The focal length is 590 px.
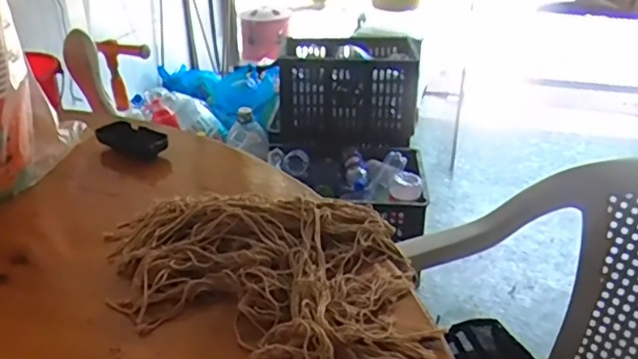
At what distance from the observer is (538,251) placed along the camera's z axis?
75.00 inches

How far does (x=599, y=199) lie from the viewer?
0.906 m

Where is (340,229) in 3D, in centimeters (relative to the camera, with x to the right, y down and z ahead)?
(2.3, 5.3, 63.1)

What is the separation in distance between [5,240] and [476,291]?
1.313 metres

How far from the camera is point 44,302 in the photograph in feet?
1.836

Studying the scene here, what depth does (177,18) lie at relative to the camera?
266.9cm

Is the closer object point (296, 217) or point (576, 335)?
point (296, 217)

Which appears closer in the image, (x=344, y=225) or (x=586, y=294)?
(x=344, y=225)

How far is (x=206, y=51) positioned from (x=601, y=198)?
222.7 cm

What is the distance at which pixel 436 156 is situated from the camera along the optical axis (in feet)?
8.081

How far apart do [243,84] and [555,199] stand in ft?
5.283

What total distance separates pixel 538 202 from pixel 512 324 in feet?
2.803

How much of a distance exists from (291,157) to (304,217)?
43.06 inches

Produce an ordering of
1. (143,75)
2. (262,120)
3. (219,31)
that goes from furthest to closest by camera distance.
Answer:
(219,31) > (143,75) > (262,120)

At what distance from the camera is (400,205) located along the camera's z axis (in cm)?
159.9

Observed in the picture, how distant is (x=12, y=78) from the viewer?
2.179 ft

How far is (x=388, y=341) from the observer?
0.505 meters

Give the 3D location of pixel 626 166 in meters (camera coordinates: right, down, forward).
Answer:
(0.424, -0.018, 0.819)

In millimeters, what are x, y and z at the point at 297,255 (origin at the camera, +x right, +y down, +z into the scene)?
(-21, 75, 580)

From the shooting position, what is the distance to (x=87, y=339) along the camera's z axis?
52.1 centimetres

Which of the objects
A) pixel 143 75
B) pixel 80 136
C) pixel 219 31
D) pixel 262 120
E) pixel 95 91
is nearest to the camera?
pixel 80 136

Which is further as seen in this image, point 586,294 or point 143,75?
point 143,75

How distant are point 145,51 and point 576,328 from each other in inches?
46.21
